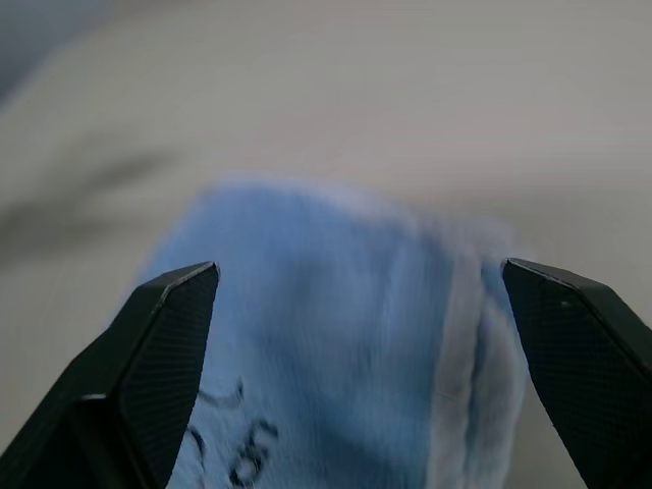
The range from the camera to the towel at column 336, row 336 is 14.0 centimeters.
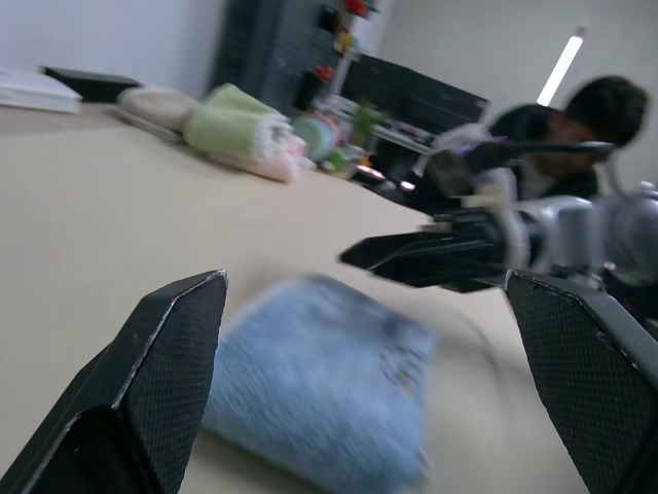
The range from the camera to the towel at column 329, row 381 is 19.5 centimeters.
